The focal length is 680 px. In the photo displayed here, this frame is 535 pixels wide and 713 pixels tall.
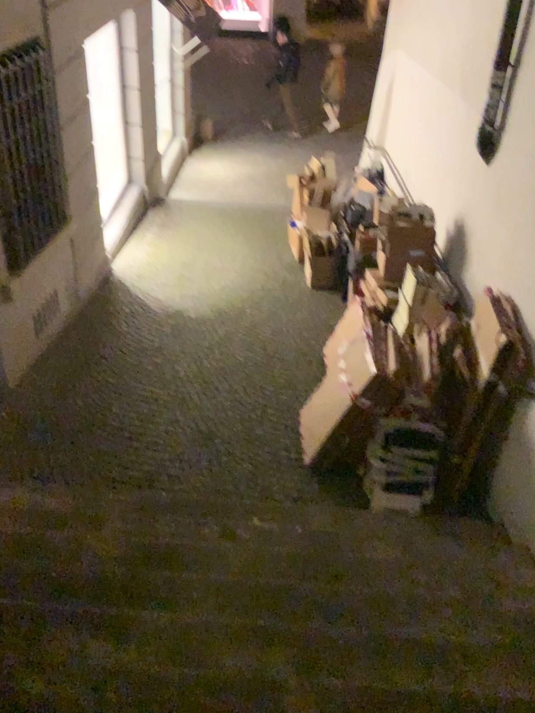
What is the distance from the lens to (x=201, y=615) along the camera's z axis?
2754 mm

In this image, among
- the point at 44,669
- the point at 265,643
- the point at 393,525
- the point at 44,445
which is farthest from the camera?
the point at 44,445

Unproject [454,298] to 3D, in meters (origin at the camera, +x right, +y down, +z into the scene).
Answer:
(1.33, -0.42, 4.85)

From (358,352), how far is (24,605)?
2.69 meters

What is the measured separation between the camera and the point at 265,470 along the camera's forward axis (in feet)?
15.0

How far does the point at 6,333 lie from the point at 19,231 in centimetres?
71

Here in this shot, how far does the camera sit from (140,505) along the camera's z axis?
3926 mm

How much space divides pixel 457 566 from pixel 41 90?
393cm

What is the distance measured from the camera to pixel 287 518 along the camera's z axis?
396 centimetres

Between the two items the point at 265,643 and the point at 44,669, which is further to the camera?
the point at 265,643

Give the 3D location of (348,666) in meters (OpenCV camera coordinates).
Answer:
(0.29, 1.11, 2.47)

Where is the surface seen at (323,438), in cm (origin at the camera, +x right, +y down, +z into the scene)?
(36, 53, 443)

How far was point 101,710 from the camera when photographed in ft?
7.06

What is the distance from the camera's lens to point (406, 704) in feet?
7.46

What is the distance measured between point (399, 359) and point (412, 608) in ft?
5.89

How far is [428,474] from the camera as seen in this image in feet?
13.7

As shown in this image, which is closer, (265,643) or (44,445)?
(265,643)

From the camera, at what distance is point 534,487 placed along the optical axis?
3.60 meters

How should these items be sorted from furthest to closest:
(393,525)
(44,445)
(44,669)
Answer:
(44,445) → (393,525) → (44,669)

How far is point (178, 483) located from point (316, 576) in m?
1.38

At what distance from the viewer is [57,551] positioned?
3.22 metres

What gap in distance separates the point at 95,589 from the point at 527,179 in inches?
122
